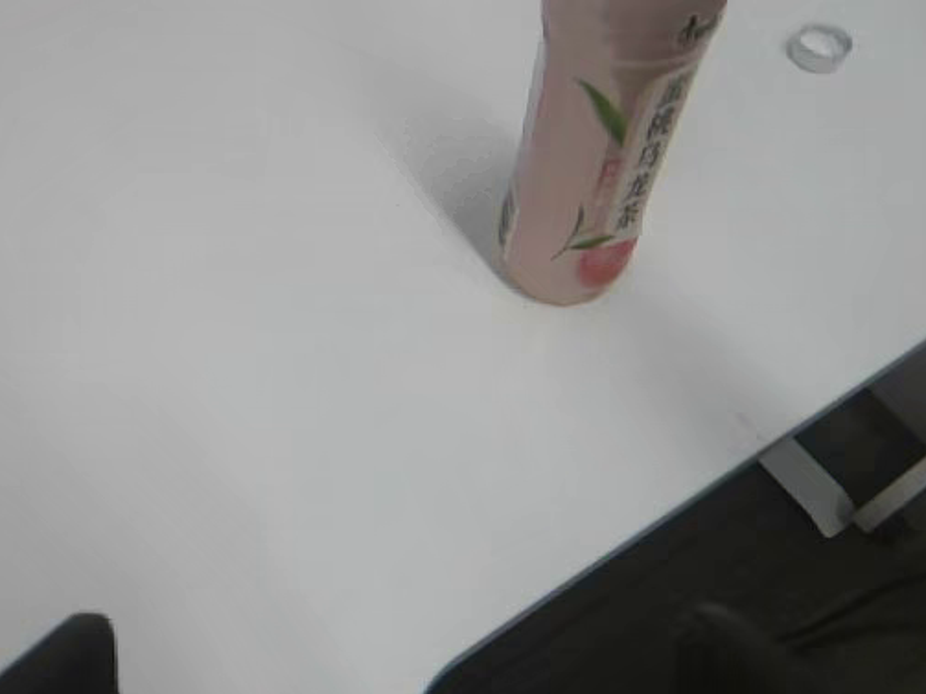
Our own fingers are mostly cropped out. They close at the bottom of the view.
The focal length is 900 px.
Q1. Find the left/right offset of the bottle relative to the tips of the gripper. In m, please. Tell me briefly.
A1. Around 0.077 metres right.

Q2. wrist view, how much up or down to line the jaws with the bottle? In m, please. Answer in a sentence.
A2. I'd say 0.076 metres up.

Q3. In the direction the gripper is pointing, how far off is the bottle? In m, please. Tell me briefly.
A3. Estimated 0.226 metres.

